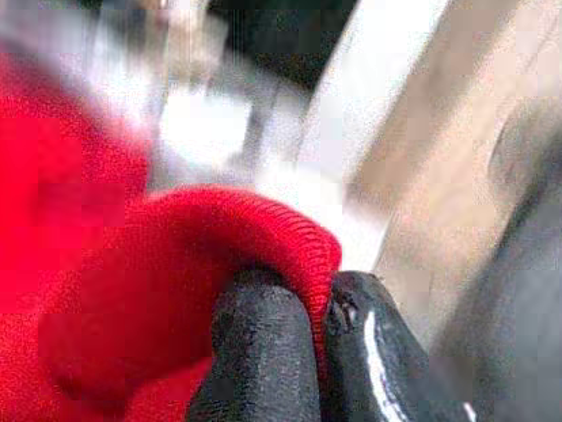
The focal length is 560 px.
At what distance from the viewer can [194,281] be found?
3.78 inches

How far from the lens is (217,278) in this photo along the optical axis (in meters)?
0.095

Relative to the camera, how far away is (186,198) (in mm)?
90

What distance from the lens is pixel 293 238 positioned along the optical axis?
80mm

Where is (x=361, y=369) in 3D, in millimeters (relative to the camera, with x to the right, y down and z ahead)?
(10, 19, 65)

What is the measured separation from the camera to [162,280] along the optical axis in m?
0.097

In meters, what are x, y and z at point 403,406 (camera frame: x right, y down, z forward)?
(0.014, 0.022, 0.060)

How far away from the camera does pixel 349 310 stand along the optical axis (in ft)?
0.238

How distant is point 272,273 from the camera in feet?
0.265

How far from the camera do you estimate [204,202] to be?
88mm

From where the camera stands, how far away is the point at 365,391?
0.062 metres
